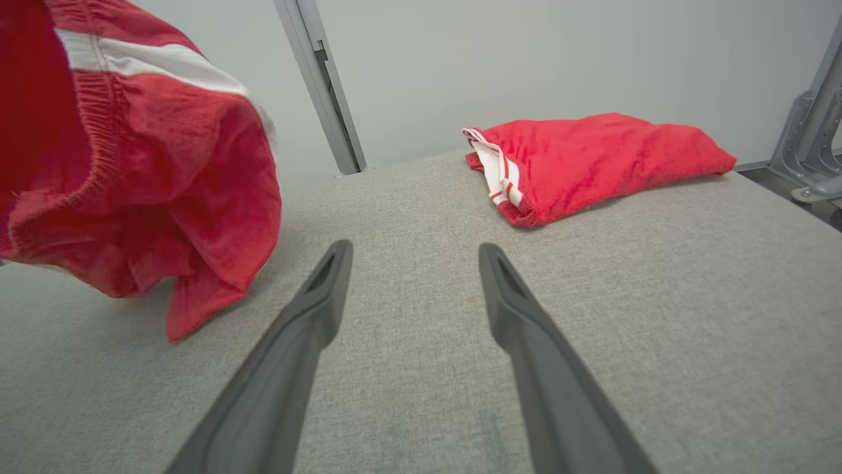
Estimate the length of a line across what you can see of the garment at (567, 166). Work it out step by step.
Real size ~ 20.2 cm
Edges: (486, 179), (715, 143)
Size in pixels = sqrt((715 - 486)**2 + (179 - 143)**2) = 232 px
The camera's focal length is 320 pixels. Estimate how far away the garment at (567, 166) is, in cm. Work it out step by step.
Depth = focal length * real size / size in pixels = 320 * 20.2 / 232 = 27.9 cm
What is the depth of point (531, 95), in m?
0.639
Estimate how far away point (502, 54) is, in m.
0.593
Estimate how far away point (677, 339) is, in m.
0.167
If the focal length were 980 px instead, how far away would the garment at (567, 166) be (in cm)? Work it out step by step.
Depth = focal length * real size / size in pixels = 980 * 20.2 / 232 = 85.3 cm
